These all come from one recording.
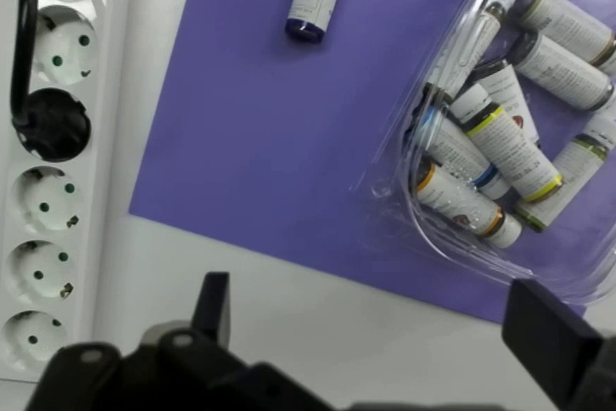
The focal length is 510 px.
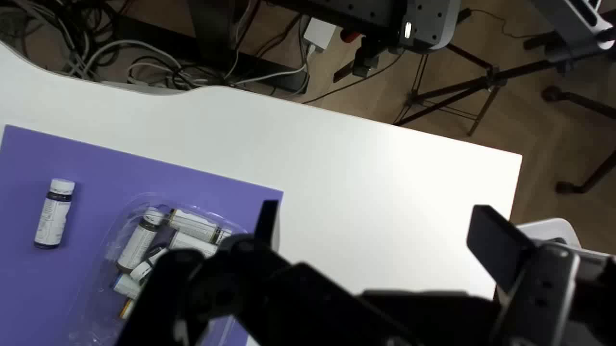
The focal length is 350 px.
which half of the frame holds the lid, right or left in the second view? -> left
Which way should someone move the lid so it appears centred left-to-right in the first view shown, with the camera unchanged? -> left
